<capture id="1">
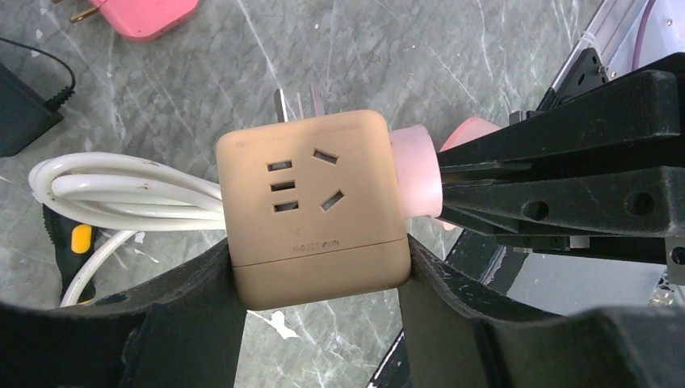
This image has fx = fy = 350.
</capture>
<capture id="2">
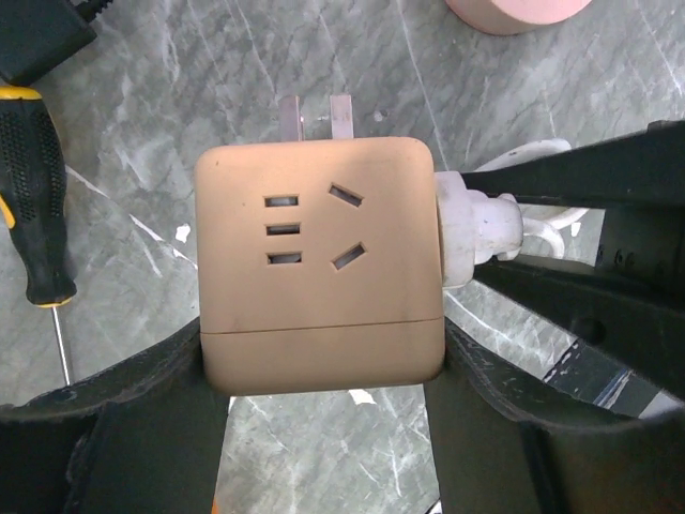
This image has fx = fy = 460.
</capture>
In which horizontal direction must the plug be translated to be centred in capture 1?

right

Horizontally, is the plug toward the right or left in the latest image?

left

